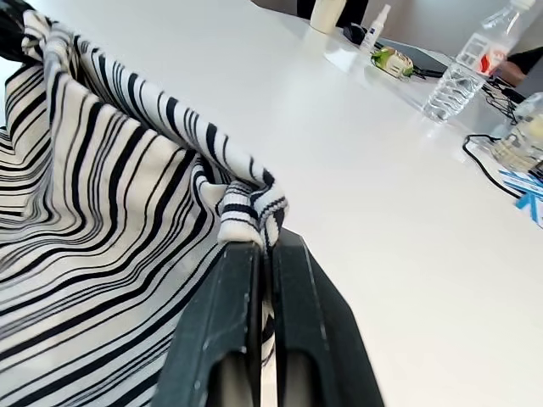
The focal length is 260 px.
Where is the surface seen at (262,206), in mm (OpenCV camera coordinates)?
(-2, -4, 81)

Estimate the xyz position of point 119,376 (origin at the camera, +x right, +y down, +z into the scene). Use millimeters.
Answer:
(-72, 76, 123)

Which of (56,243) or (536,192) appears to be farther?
(536,192)

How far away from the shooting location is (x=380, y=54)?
2.227 ft

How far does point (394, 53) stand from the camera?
665 millimetres

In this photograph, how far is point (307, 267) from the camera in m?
0.07

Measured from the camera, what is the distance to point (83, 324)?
133mm

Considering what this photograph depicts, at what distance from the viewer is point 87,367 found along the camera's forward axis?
0.12 m

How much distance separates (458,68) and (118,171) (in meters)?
0.62

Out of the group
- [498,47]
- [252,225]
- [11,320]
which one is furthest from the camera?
[498,47]

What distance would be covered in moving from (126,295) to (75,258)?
3.9 cm

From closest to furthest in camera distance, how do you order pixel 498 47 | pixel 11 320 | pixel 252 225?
1. pixel 252 225
2. pixel 11 320
3. pixel 498 47

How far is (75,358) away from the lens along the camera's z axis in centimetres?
12.4

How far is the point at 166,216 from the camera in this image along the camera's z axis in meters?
0.15

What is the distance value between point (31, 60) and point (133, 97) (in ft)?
0.27

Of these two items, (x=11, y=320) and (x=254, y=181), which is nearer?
(x=254, y=181)

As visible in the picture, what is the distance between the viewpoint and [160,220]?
0.15 m

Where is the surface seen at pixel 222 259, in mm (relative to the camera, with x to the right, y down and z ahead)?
(-13, 11, 71)

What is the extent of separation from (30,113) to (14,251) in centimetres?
8.8

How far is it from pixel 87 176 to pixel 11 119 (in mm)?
76

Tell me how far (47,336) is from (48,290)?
0.03m

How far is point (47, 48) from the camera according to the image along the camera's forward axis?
0.433 feet
